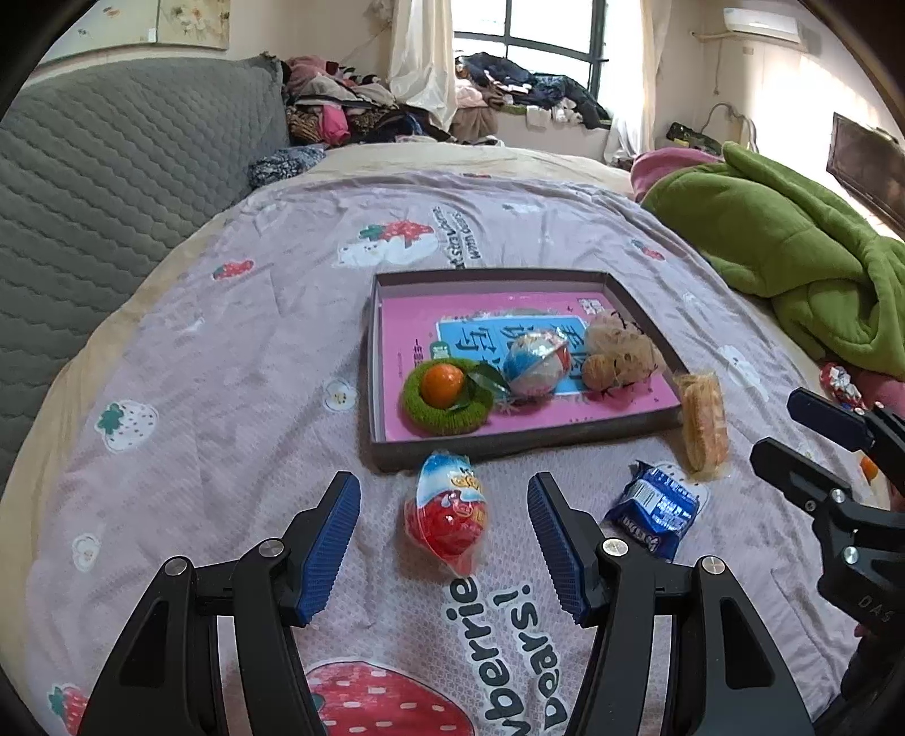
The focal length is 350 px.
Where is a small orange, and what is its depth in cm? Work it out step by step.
Location: (441, 384)
Edges: (431, 406), (451, 364)
Size in pixels = √((451 − 431)² + (406 − 364)²) = 47 px
Real size ≈ 3.6 cm
Depth = focal length × real size ÷ size in pixels = 350 × 3.6 ÷ 47 = 26.8 cm
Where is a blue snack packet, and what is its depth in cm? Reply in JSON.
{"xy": [655, 509], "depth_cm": 19.6}
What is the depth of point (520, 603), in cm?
18.2
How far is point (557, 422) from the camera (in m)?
0.282
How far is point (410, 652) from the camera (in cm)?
15.9
